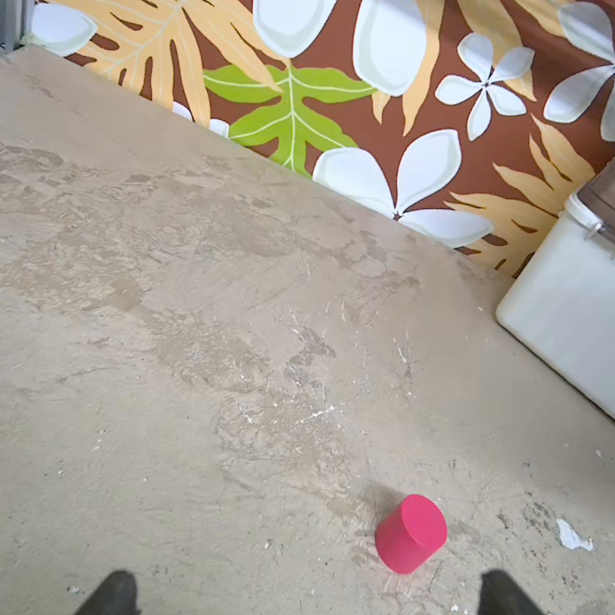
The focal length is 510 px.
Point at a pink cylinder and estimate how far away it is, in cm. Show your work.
Position in the image: (414, 529)
Edge pixels: (384, 561), (437, 508)
Size in pixels = sqrt((437 - 384)^2 + (561 - 508)^2) = 75 px
Real size: about 4.1 cm
Depth = focal length * real size / size in pixels = 510 * 4.1 / 75 = 27.9 cm
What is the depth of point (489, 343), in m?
0.50
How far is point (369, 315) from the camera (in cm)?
44.4
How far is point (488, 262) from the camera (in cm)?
65.5
